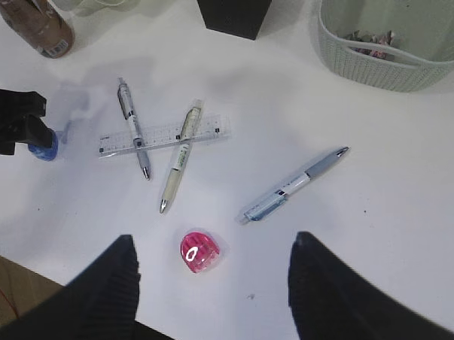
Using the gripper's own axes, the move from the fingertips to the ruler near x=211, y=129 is 0.7 cm right, 7.4 cm down and 33.2 cm forward.
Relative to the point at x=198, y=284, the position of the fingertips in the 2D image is higher.
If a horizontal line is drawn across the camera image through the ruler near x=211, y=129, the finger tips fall below it.
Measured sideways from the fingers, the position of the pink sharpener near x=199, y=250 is 0.9 cm left.
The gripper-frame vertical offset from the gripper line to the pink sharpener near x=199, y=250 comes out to 17.8 cm down.
